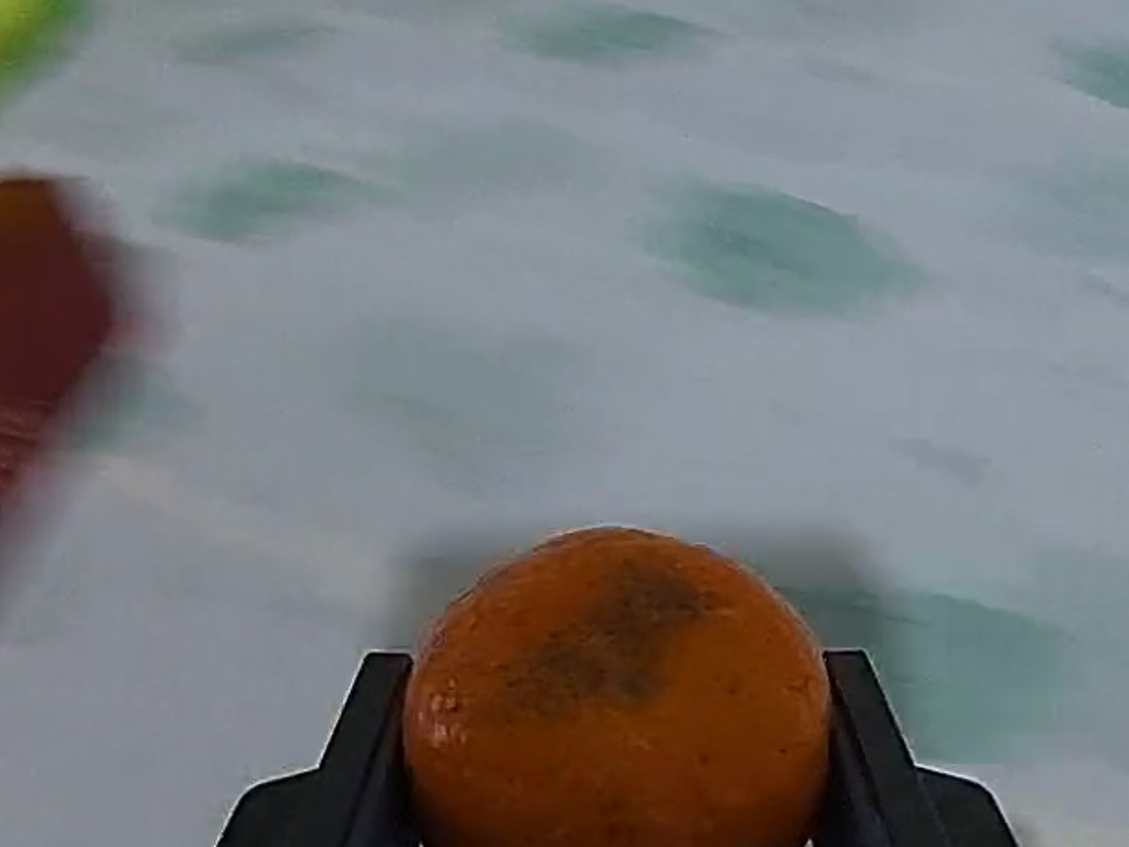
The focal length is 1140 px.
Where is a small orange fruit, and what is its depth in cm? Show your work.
Location: (617, 709)
Edge pixels: (402, 732), (826, 747)
Apparent size = √((826 − 402)² + (747 − 732)²) = 424 px
Actual size ≈ 3.9 cm
Distance = focal length × actual size / apparent size = 1140 × 3.9 / 424 = 10.5 cm
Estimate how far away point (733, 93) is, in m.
0.337
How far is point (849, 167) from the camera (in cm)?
29.9
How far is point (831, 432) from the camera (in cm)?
23.2
